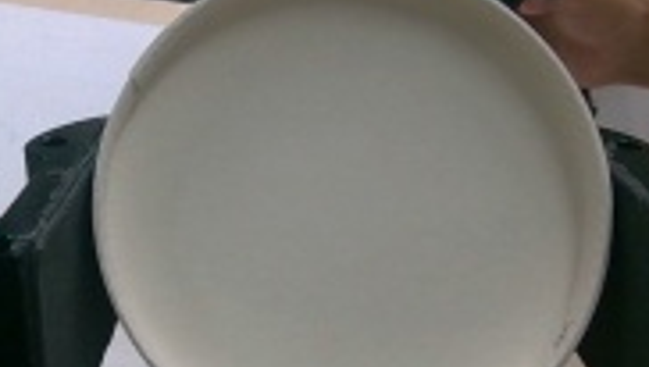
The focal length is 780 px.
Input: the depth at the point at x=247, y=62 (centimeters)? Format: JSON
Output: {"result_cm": 7.9}
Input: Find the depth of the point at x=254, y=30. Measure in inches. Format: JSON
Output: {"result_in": 3.1}
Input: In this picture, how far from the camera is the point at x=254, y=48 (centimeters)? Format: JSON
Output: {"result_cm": 7.9}
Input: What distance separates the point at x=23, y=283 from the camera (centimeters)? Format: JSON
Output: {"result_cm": 7.0}
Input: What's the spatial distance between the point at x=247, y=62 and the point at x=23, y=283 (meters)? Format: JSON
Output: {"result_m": 0.031}
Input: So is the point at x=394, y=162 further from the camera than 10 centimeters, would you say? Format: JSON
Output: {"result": false}
